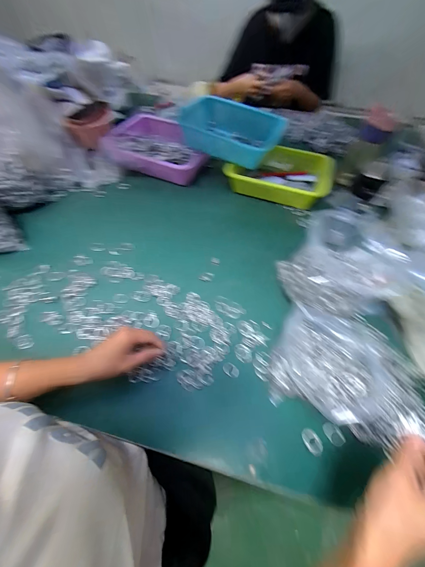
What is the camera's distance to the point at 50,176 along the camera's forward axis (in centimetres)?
62.7

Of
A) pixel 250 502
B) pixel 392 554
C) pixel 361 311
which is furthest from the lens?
pixel 250 502

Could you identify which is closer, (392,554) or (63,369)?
(392,554)

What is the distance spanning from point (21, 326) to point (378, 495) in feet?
1.94

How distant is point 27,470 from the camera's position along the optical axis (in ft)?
0.59

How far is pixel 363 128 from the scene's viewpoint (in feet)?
2.20

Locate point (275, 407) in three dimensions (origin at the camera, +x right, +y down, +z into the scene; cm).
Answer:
(10.4, 20.6, 35.9)

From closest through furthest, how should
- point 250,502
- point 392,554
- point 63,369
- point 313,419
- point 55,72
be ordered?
point 392,554, point 63,369, point 313,419, point 55,72, point 250,502

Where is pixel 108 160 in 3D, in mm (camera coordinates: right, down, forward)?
(-312, -369, 652)

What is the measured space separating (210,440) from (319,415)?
0.585ft

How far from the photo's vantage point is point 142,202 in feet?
2.07

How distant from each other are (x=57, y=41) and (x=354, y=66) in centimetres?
130.4

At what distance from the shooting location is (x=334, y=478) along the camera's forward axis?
0.30 meters

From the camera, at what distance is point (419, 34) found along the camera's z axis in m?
0.93

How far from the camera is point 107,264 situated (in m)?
0.51

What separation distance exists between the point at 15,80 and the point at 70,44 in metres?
0.23

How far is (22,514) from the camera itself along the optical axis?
156 millimetres

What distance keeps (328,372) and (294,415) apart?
0.320 feet

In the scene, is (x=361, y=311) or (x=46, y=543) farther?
(x=361, y=311)

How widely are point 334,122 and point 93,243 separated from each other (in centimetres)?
82.6

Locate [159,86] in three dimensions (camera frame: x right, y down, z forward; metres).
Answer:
(-0.404, -1.509, 1.658)

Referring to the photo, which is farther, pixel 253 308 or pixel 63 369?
pixel 253 308

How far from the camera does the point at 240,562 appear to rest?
0.71 meters
